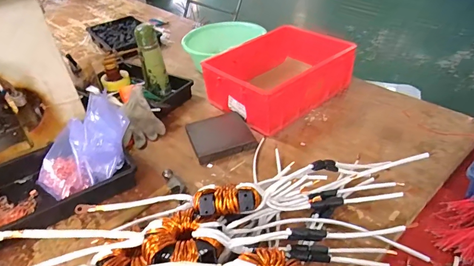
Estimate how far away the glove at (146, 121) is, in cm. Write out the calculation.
Edge pixels: (141, 86), (141, 148)
Actual span ≈ 18.5 cm
Apparent span = 148 - 86 = 62 px
Focal length ≈ 330 px
Distance from the camera = focal length × actual span / apparent span = 330 × 18.5 / 62 = 98.5 cm
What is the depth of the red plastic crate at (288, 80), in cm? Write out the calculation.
Edge pixels: (215, 107), (356, 45)
Actual span ≈ 48.8 cm
Apparent span = √((356 - 215)² + (107 - 45)²) = 154 px
Distance from the camera = focal length × actual span / apparent span = 330 × 48.8 / 154 = 104.6 cm
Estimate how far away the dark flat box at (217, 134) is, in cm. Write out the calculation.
Edge pixels: (192, 148), (250, 129)
Actual span ≈ 17.0 cm
Apparent span = √((250 - 192)² + (148 - 129)²) = 61 px
Distance from the camera = focal length × actual span / apparent span = 330 × 17.0 / 61 = 92.0 cm
